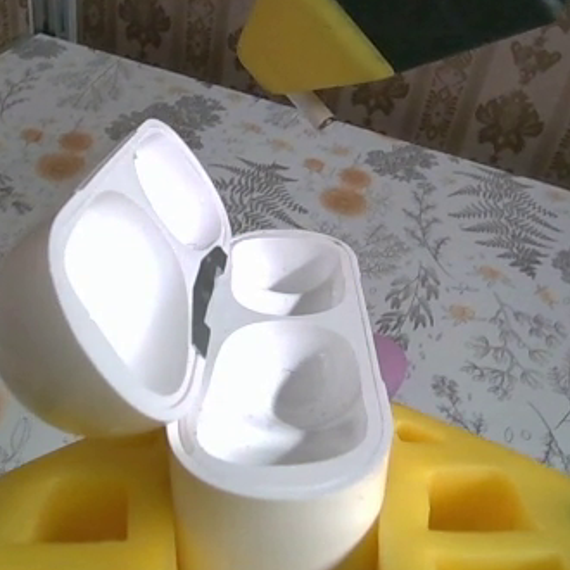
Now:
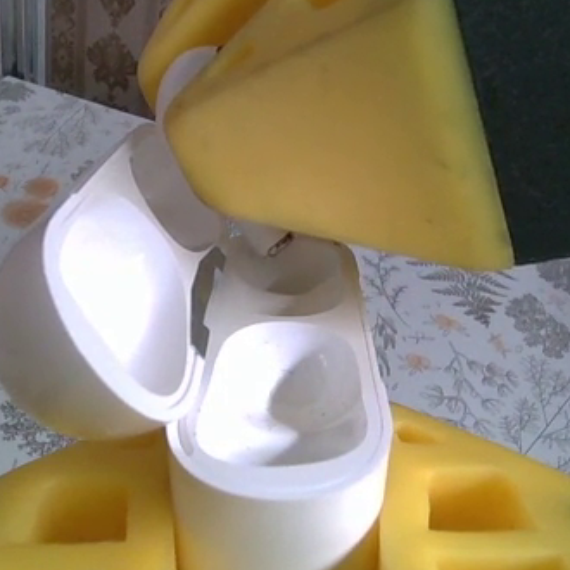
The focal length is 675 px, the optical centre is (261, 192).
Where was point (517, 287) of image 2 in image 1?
[563, 239]
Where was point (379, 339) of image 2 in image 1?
[420, 292]
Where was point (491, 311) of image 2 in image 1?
[537, 263]
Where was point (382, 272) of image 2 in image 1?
[423, 223]
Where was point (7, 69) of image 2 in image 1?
[39, 27]
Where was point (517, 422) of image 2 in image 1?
[566, 373]
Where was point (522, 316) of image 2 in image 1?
[569, 268]
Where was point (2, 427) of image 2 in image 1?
hidden
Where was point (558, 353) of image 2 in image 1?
out of view
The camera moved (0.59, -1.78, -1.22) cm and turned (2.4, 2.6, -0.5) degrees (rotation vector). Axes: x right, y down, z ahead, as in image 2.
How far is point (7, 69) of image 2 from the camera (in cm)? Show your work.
Match in image 1: (39, 27)
Lens distortion: small
Corrected for the turn = (39, 27) rotated by (-2.4, -2.6, 0.5) degrees = (8, 52)
Parallax in y = 52 - 69 = -17 px
Pixels from centre = 52 - 192 = -140 px
Depth = (focal length × move down - pixels from centre × move ahead) / parallax = (675 × (-1.78) - (-140) × (-1.22)) / (-17) = (-1201.5 - 170.8) / (-17) = -1372.3 / (-17) = 80.7 cm
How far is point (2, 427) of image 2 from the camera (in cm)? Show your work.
Match in image 1: hidden, so can't triangulate
Depth ≈ 39.2 cm
